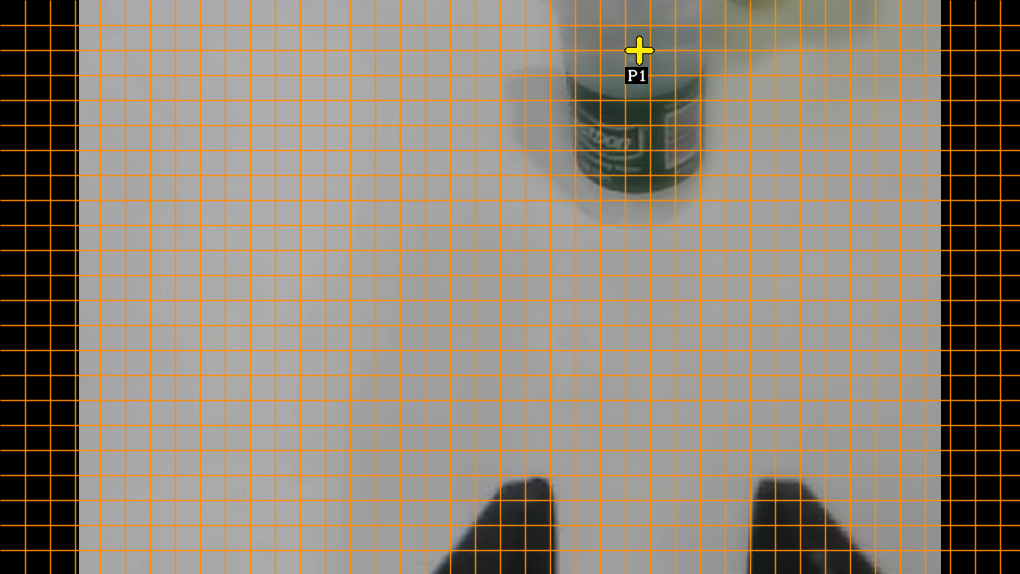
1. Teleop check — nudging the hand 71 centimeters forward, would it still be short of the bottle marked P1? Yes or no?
No
